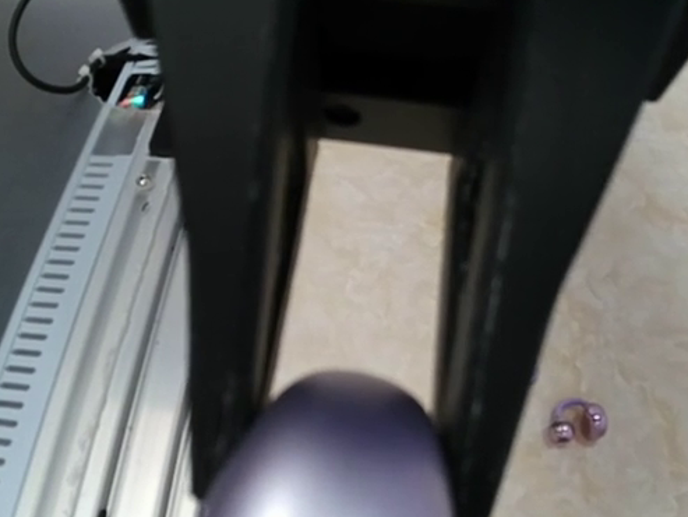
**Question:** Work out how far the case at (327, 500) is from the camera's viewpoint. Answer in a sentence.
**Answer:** The distance between the lens and the case at (327, 500) is 6.7 centimetres.

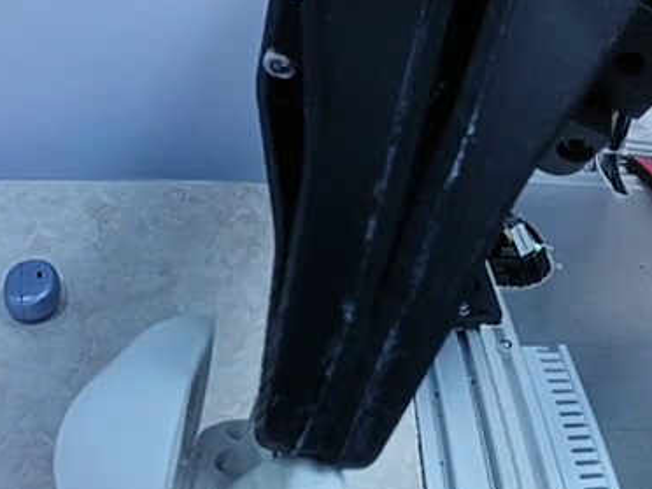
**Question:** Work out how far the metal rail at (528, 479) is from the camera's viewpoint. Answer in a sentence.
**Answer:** The distance between the lens and the metal rail at (528, 479) is 35.3 centimetres.

